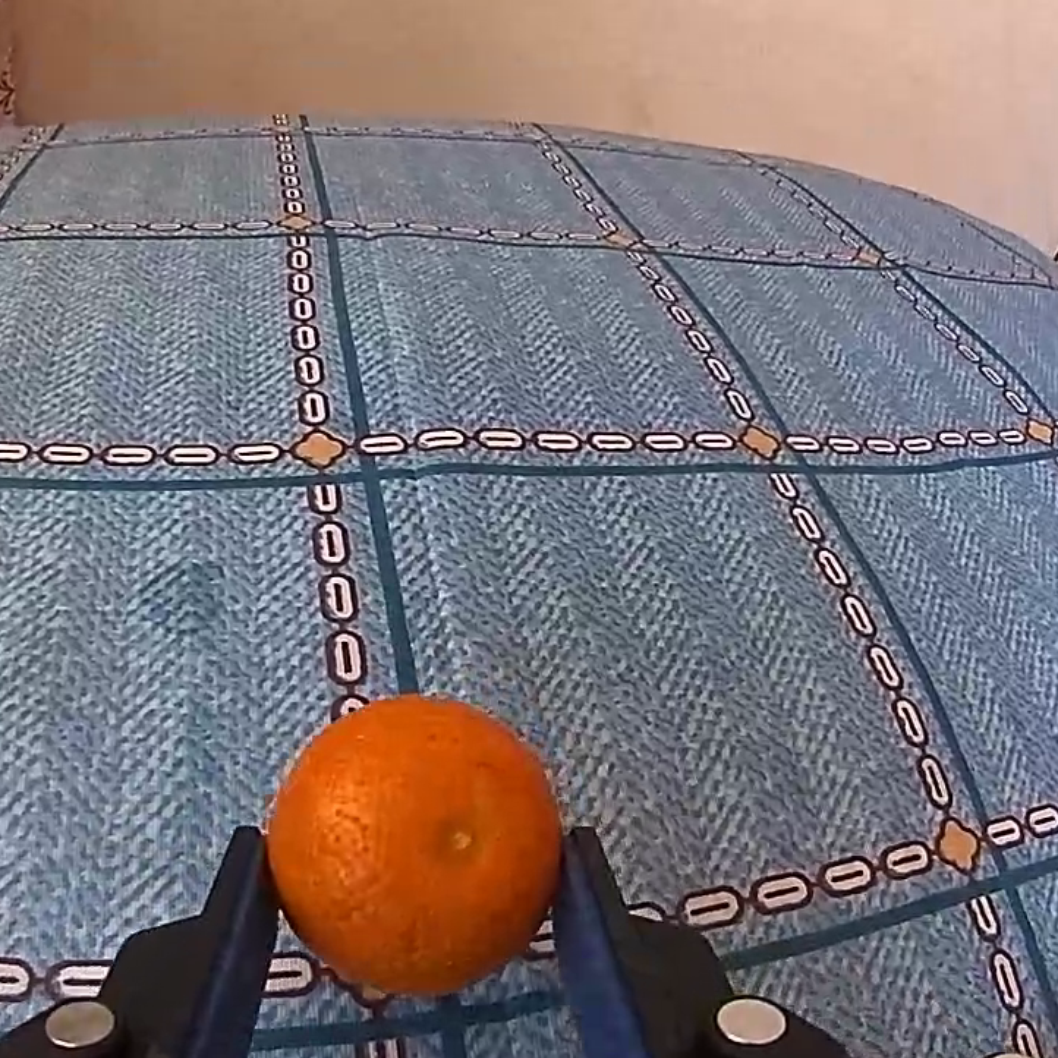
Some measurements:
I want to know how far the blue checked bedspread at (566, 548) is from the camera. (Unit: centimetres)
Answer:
21.2 centimetres
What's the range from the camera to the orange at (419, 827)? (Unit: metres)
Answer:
0.105 metres
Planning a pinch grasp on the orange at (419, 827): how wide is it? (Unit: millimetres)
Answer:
38 millimetres
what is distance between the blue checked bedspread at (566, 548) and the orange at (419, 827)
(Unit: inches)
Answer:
4.7 inches
